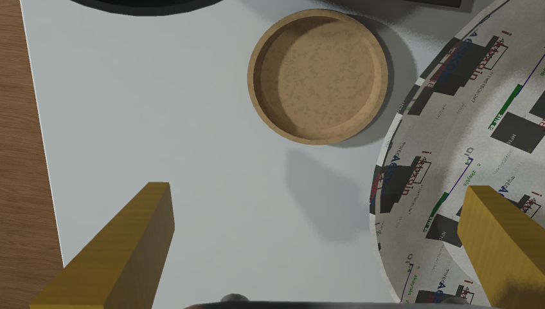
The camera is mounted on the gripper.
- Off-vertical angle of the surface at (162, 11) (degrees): 90
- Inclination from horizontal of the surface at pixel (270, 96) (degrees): 0
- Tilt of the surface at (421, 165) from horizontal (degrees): 31
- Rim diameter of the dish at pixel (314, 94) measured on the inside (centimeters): 5.2
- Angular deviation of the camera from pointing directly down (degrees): 27
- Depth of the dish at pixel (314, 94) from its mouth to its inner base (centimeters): 0.6
